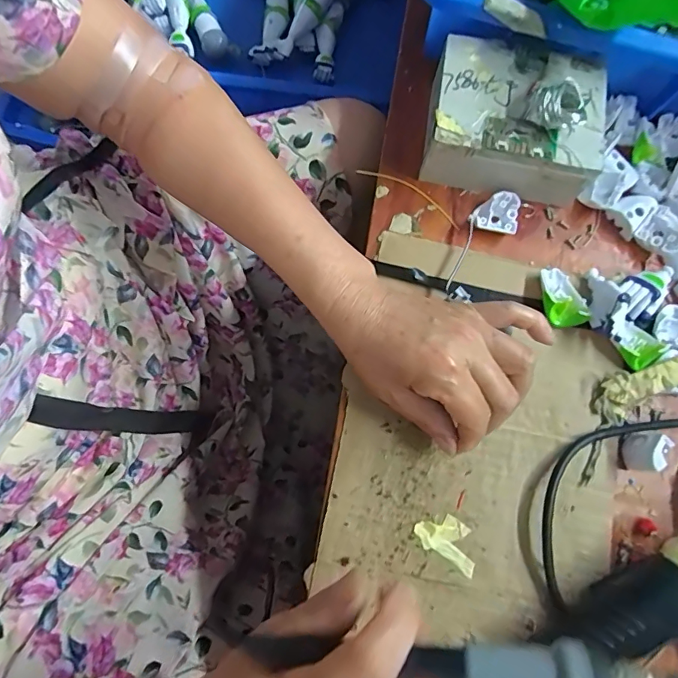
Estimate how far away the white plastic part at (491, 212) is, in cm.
35.8
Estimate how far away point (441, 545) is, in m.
0.30
